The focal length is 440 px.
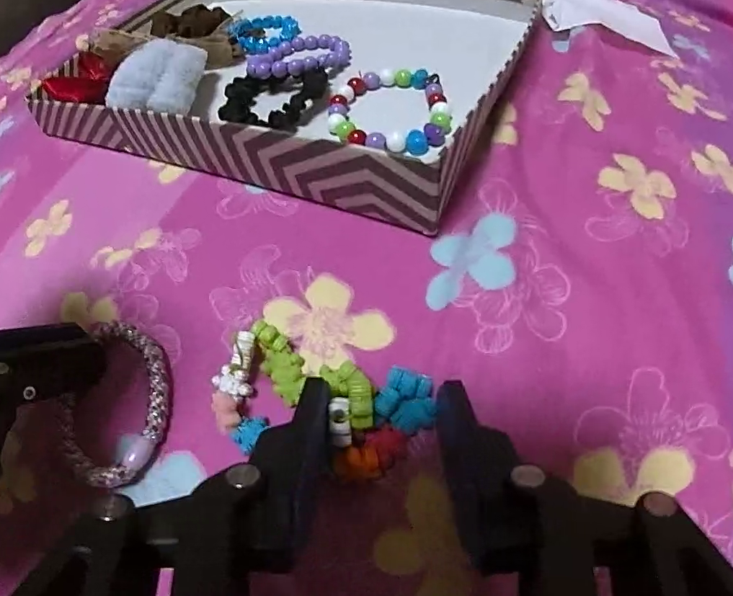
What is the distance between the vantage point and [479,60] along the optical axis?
0.772 ft

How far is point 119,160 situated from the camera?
22.7cm

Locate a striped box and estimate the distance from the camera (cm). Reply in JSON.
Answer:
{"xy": [326, 176], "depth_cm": 16.1}

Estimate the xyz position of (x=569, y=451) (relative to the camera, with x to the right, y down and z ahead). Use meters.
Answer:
(0.060, 0.047, 0.117)

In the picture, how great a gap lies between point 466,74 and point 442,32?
0.062m

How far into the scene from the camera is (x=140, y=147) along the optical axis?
0.688ft

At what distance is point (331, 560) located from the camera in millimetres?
110

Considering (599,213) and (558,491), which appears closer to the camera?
(558,491)

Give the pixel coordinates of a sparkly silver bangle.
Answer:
[157, 385]

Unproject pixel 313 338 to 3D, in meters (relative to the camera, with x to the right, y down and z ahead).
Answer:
(-0.018, 0.014, 0.149)

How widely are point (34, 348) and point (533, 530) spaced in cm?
15.4

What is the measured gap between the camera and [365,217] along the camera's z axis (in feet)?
0.578

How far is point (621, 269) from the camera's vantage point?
0.482ft

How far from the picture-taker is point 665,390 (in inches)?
4.74

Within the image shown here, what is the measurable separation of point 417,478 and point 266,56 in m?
0.255

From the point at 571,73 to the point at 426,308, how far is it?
173 mm

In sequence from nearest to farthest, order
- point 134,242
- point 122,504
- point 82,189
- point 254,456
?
point 122,504, point 254,456, point 134,242, point 82,189

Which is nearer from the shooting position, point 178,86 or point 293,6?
point 178,86

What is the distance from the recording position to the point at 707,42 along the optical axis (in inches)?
10.17
